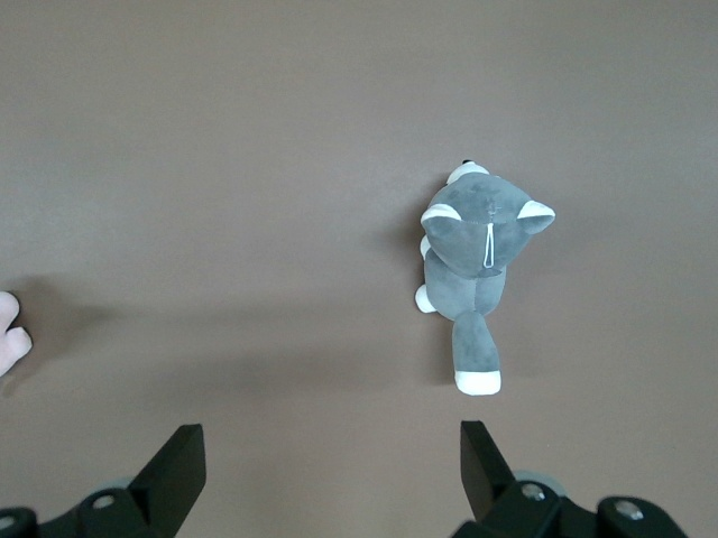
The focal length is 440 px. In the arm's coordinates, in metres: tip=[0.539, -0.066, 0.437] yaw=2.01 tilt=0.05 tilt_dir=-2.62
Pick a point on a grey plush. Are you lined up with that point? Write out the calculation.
Grey plush: pixel (479, 221)
Going straight down, the gripper lands at: (352, 293)
Offset right in the image ≈ 0.135 m
Offset up in the image ≈ 0.091 m
Image right, in the arm's axes = (cos(yaw), sin(yaw)) = (cos(2.01), sin(2.01)) = (-0.425, 0.905)
Image up, in the arm's axes = (-sin(yaw), cos(yaw)) = (-0.905, -0.425)
Move = offset right * image right + offset up * image up = 0.135 * (-0.425, 0.905) + 0.091 * (-0.905, -0.425) = (-0.140, 0.084) m
Target = tip + move = (0.539, -0.066) + (-0.140, 0.084) = (0.399, 0.018) m
Length of the move = sqrt((-0.140)^2 + 0.084^2) = 0.163 m
Lined up (within 0.02 m)? 0.163 >= 0.02, so no
